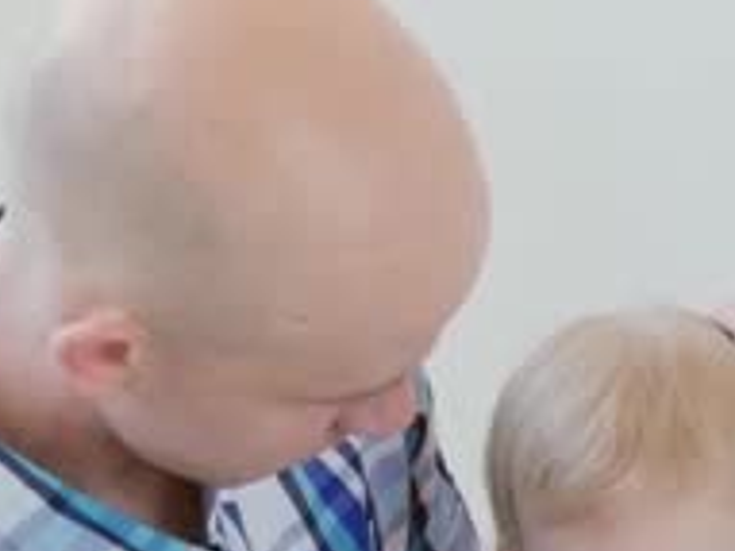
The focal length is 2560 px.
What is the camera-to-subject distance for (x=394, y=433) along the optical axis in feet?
3.54

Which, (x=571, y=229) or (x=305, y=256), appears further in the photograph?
(x=571, y=229)

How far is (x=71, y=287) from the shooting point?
953mm

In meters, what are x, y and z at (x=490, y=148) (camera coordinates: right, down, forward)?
(0.13, -0.13, 2.73)

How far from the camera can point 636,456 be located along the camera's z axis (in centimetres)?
110

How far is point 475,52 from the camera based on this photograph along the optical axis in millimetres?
2701

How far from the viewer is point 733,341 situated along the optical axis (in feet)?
3.85

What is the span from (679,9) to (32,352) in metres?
1.73

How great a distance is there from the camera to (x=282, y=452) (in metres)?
0.98

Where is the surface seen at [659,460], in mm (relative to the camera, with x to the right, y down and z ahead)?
(126, 79, 1098)

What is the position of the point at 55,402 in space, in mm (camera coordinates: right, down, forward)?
(-121, 49, 994)

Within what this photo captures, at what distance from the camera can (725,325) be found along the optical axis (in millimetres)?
1186

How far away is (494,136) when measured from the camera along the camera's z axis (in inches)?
107

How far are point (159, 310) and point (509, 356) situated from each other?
186 cm

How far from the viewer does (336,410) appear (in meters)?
0.98

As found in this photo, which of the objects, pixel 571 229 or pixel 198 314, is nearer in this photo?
pixel 198 314

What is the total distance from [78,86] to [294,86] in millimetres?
79

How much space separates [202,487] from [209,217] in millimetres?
182

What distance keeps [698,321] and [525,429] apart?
0.32 feet

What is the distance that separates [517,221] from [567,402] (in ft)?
5.31

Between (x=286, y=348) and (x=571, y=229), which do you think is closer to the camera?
(x=286, y=348)
